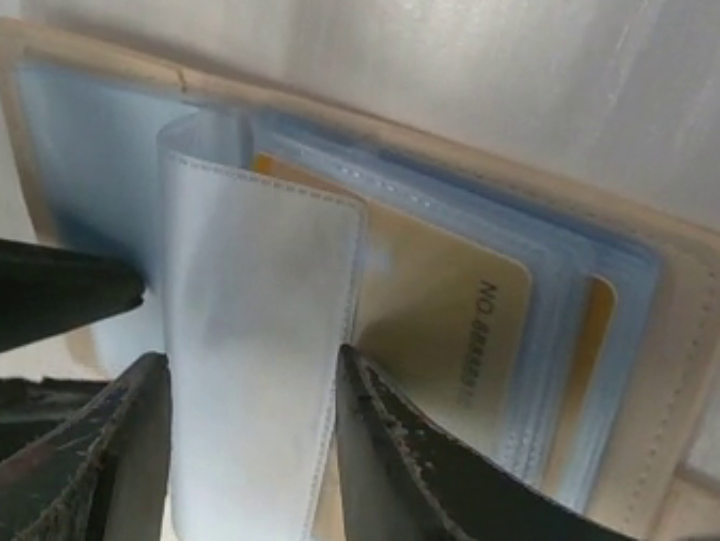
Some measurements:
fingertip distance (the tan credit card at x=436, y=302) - 3.5 centimeters
